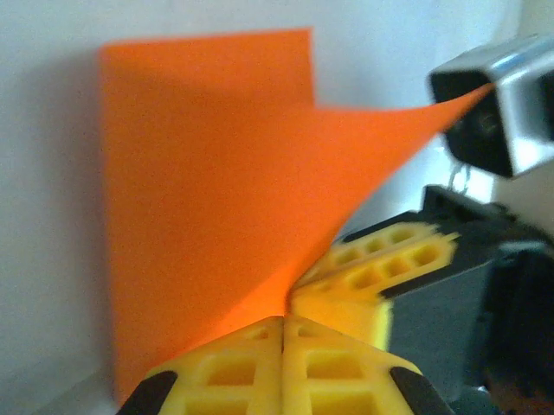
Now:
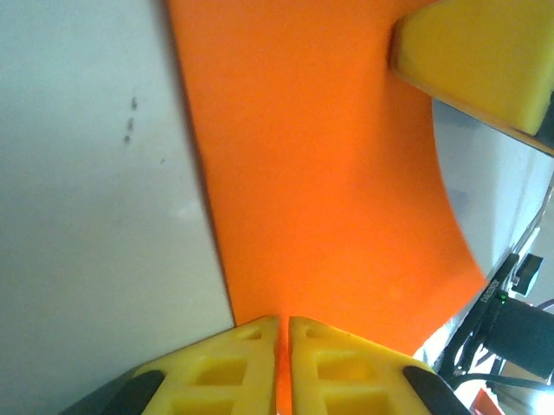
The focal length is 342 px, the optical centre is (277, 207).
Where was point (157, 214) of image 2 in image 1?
out of view
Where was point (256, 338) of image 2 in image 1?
on the gripper
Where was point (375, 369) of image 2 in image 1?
on the gripper
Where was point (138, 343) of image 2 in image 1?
out of view
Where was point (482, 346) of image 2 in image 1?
out of view
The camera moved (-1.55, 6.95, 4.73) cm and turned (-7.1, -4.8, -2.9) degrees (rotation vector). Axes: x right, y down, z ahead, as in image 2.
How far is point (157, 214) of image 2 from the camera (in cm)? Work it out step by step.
Same point in image 1: out of view, so can't triangulate
Depth by eye ≈ 6.1 cm
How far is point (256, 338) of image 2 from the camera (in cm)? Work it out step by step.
Same point in image 1: it moves with the camera, so can't triangulate
Depth by eye ≈ 7.9 cm
